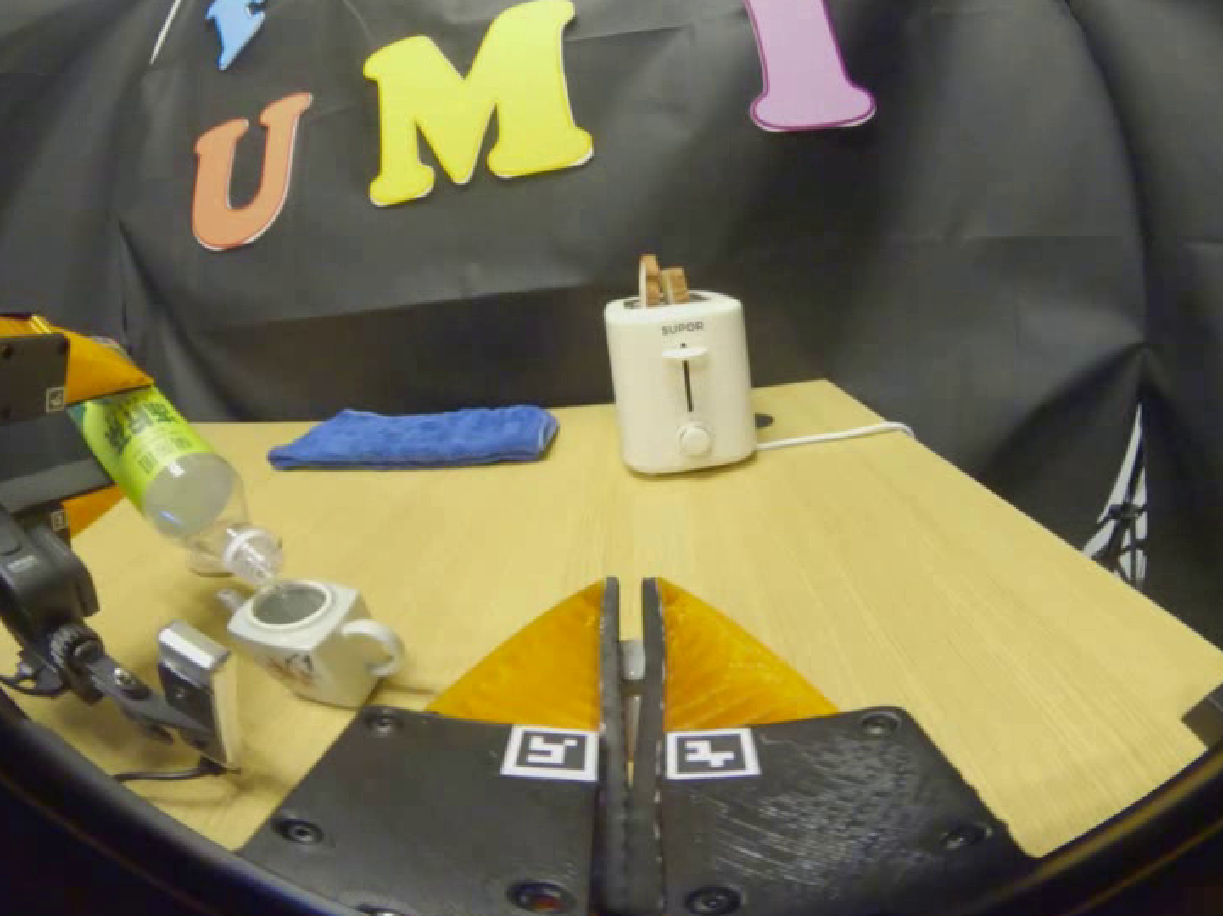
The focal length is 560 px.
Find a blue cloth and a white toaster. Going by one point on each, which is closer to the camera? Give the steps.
Blue cloth: at (479, 435), depth ≈ 64.0 cm
White toaster: at (682, 396), depth ≈ 49.2 cm
Compare the depths: 49.2 < 64.0
Closer: white toaster
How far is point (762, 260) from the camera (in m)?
0.70
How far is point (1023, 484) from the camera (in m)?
0.64
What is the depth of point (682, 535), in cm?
38.9
